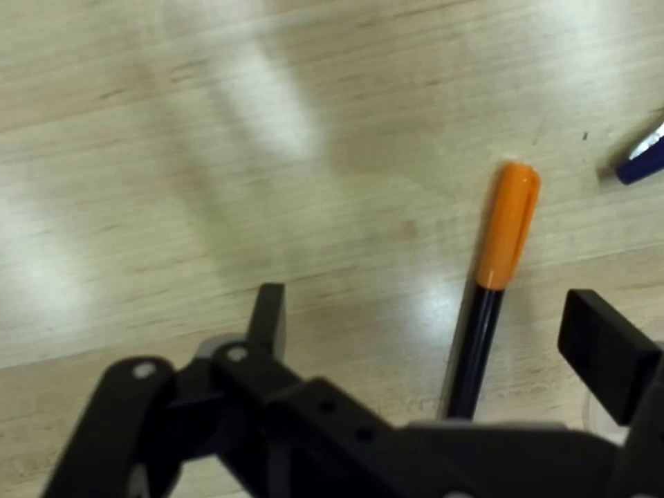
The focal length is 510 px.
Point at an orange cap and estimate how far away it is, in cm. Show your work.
Pixel: (521, 180)
Opposite edges: (492, 289), (525, 164)
Apparent size = √((525 − 492)² + (289 − 164)²) = 129 px
Actual size ≈ 4.2 cm
Distance from the camera = focal length × actual size ÷ apparent size = 510 × 4.2 ÷ 129 = 16.6 cm
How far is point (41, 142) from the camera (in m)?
0.160
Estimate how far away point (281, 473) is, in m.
0.095
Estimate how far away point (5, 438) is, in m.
0.204
